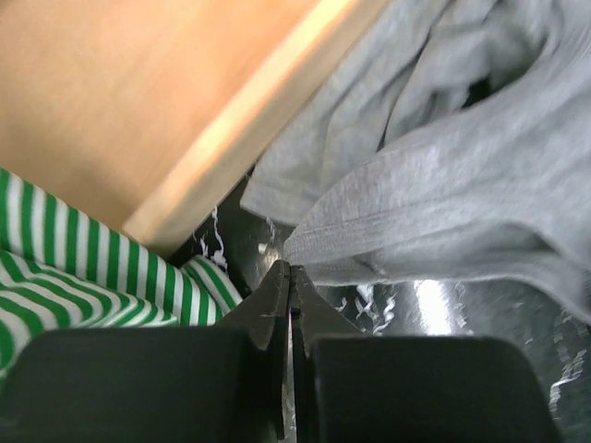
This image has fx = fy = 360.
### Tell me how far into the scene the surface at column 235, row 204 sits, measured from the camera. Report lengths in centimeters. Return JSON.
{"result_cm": 23.8}

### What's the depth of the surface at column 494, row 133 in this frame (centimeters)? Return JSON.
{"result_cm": 16.9}

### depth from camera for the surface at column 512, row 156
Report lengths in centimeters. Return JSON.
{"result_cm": 17.1}

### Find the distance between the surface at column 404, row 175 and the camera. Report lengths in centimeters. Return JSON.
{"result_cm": 17.2}

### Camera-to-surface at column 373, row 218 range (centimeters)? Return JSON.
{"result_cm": 17.2}

